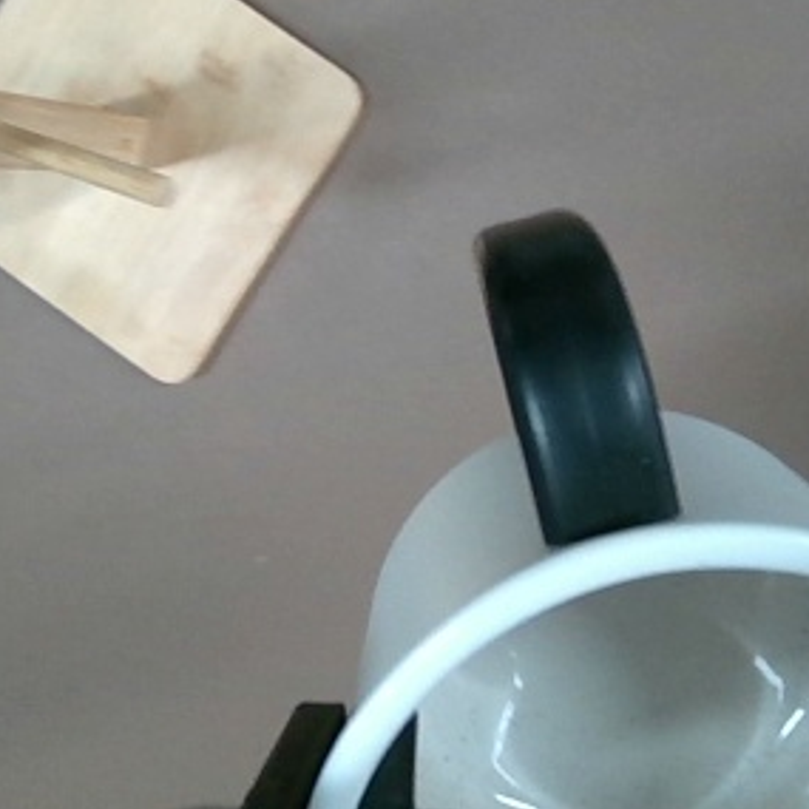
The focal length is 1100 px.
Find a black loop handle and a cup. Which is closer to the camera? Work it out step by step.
Black loop handle: at (563, 327), depth ≈ 11.4 cm
Cup: at (659, 659), depth ≈ 19.3 cm
Comparison: 11.4 < 19.3
Closer: black loop handle
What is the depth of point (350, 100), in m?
0.469
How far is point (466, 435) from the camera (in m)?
0.492
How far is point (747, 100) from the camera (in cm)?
44.8
